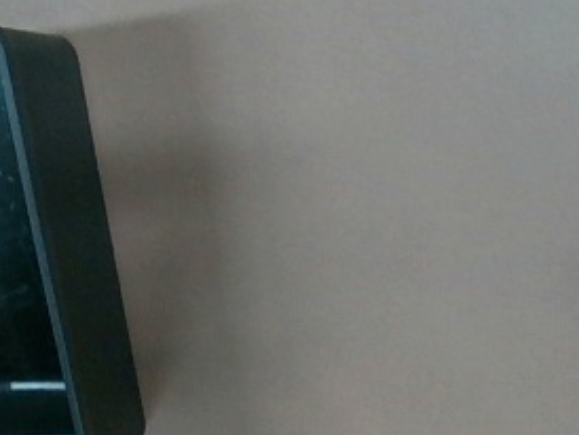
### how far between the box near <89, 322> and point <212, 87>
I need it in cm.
Taking depth into account, the box near <89, 322> and point <212, 87> are 12.3 centimetres apart.

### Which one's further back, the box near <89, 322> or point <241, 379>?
Ranking the box near <89, 322> and point <241, 379> by depth, the farther comes out as point <241, 379>.

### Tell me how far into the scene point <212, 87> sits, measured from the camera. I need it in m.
The camera sees point <212, 87> at a depth of 0.388 metres.

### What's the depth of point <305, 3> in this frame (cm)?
The camera is separated from point <305, 3> by 37.5 centimetres.

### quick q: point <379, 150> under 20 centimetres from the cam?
No

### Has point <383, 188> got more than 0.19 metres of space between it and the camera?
Yes

